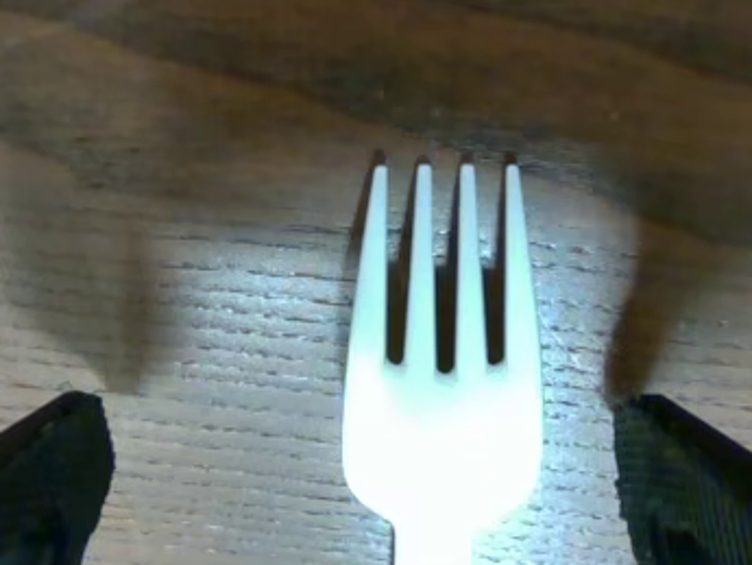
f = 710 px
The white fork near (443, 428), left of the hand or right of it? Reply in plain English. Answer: Hmm, right.
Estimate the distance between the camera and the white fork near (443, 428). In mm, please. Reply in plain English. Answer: Somewhere near 87 millimetres.
